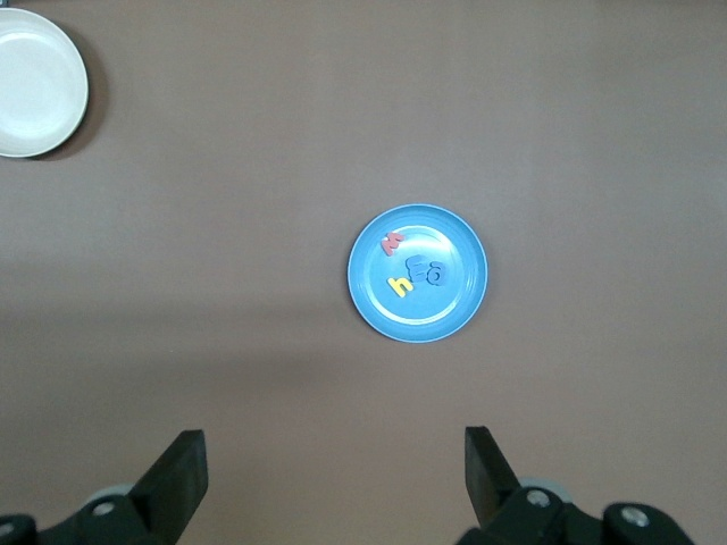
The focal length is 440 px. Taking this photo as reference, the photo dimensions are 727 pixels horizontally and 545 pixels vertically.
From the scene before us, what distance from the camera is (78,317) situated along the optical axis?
64.5 centimetres

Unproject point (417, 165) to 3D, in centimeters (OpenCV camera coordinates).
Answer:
(7.5, -15.8, 63.7)

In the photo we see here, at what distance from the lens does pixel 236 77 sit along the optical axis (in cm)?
62.6

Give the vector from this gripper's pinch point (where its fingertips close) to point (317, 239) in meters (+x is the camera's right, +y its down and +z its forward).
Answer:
(-0.060, -0.111, 0.478)

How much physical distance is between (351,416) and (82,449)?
409 mm

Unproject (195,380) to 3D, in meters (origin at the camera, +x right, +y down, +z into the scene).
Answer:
(-0.253, 0.159, 0.653)

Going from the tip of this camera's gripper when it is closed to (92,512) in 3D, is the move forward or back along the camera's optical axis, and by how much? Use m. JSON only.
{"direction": "back", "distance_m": 0.063}

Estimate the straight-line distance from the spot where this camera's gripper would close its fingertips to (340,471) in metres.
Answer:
0.553

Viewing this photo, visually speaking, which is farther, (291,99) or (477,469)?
(291,99)

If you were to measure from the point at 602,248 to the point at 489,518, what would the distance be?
0.624 m

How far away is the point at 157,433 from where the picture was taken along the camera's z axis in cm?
65.6

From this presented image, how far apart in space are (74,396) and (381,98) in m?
0.634

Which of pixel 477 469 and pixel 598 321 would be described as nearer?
pixel 477 469

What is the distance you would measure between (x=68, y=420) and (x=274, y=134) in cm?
52.7

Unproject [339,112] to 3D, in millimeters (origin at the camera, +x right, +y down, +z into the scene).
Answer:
(-39, -232, 631)

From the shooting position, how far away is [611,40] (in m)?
0.627

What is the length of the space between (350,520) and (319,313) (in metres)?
0.321

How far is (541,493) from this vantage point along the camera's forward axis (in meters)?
0.105

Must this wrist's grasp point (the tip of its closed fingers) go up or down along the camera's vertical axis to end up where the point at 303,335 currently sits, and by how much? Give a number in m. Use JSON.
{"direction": "down", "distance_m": 0.031}

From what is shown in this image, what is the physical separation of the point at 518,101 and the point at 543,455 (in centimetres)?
52.9

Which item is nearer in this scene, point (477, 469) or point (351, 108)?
point (477, 469)

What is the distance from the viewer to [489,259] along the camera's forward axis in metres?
0.645

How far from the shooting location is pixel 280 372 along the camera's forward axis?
65.3 centimetres

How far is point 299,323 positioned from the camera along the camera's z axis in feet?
2.128

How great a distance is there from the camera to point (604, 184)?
2.100 feet
